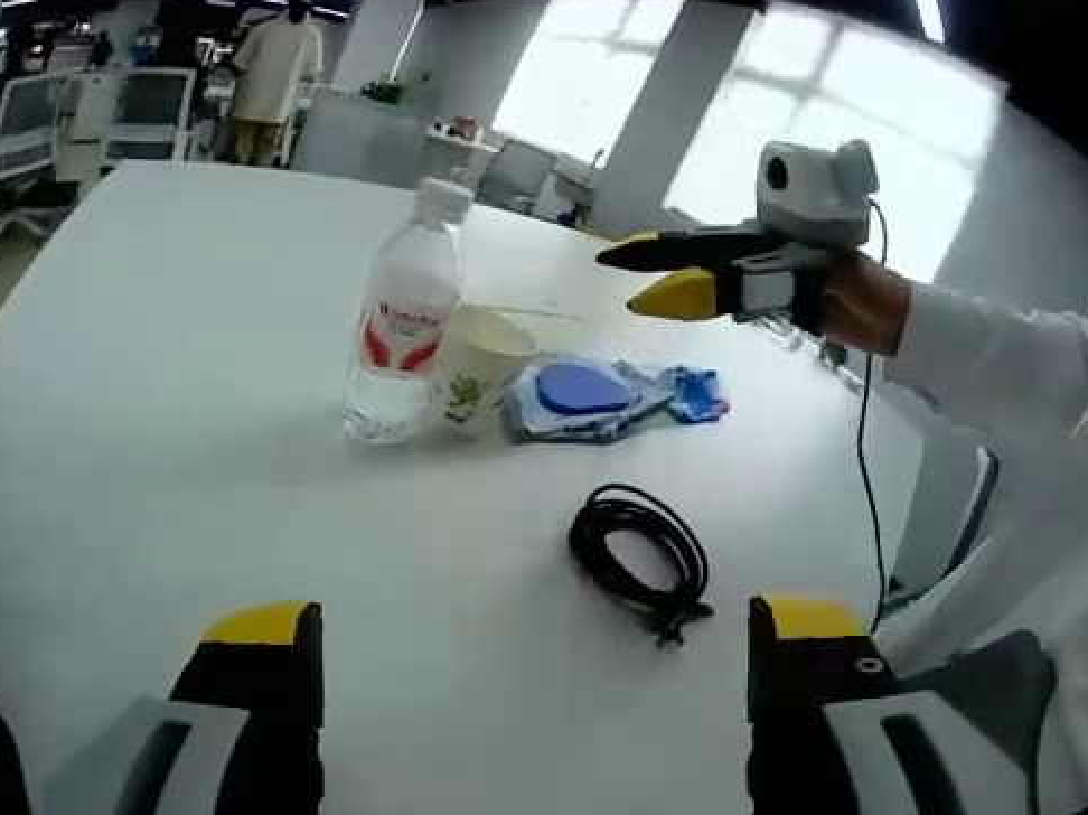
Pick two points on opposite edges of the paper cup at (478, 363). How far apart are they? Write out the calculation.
Real size ≈ 9.4 cm
Edge pixels: (444, 423), (504, 319)
Size in the image = √((504 − 444)² + (423 − 319)²) = 120 px
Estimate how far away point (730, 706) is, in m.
0.233
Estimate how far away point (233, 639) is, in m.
0.072
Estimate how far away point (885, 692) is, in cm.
6.0
